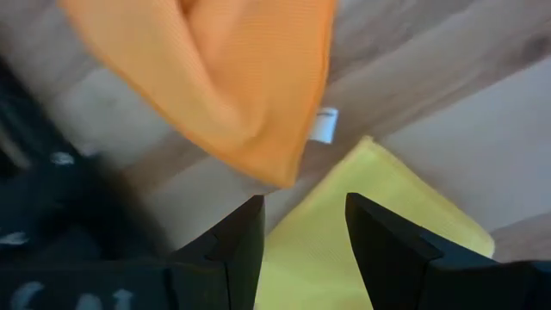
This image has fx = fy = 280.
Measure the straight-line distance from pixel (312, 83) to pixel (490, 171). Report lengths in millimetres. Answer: 120mm
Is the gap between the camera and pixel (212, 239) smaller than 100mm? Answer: yep
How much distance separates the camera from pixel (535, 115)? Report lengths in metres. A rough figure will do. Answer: 0.15m
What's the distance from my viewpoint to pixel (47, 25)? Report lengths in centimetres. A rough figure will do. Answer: 18cm
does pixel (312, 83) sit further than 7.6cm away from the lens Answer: yep
